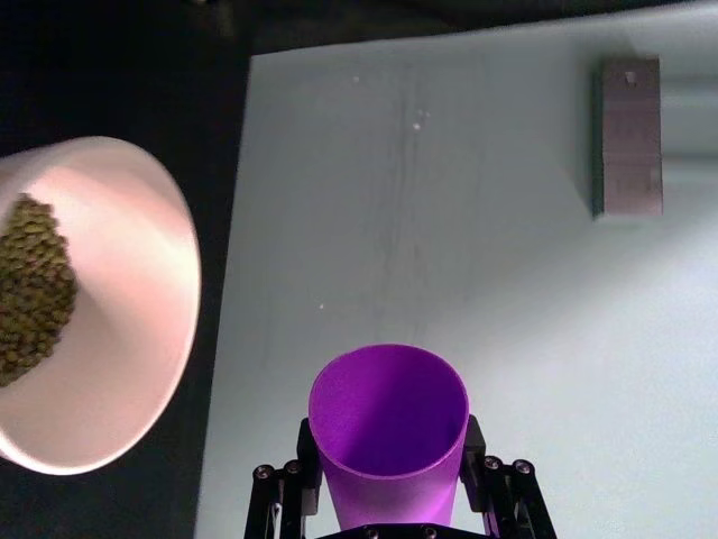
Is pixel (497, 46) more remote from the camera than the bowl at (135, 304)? yep
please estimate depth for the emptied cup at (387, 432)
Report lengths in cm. about 16.7 centimetres
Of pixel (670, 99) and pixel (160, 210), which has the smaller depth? pixel (160, 210)
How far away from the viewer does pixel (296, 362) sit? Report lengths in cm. about 73.5 centimetres
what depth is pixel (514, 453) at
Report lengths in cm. about 67.6 centimetres
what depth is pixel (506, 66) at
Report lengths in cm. about 75.8 centimetres
